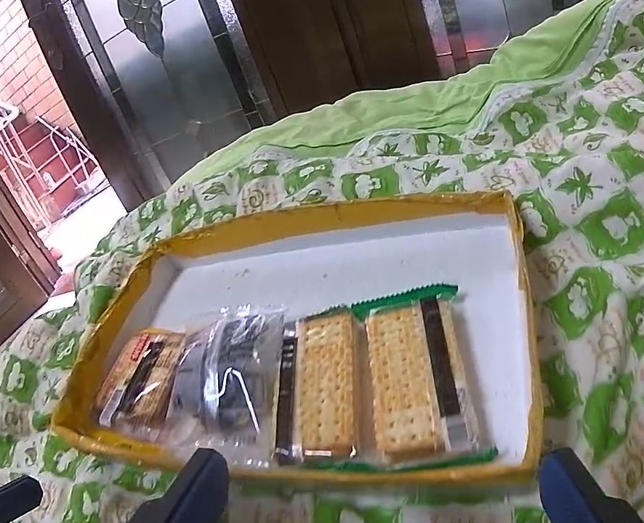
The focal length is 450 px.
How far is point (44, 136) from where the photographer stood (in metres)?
3.525

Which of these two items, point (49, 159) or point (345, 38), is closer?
point (345, 38)

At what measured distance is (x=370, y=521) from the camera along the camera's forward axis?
179 mm

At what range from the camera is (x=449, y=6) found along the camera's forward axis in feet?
2.812

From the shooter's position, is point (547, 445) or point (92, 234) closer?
point (547, 445)

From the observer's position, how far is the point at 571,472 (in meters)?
0.080

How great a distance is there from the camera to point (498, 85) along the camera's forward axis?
42.2 centimetres

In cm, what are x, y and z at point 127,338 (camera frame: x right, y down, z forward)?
(-15.9, 5.6, 33.4)

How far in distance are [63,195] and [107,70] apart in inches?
111.56

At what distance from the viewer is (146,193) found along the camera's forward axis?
1.390 m

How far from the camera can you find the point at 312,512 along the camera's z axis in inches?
7.53

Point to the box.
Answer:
(527, 351)

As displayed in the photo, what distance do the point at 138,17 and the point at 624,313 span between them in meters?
1.272

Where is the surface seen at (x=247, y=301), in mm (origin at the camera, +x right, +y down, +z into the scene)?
(-55, 28, 328)

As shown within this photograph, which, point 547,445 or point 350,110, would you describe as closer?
point 547,445

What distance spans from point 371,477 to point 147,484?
158 mm

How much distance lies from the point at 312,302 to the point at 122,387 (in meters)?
0.148

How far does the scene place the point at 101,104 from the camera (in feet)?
3.942
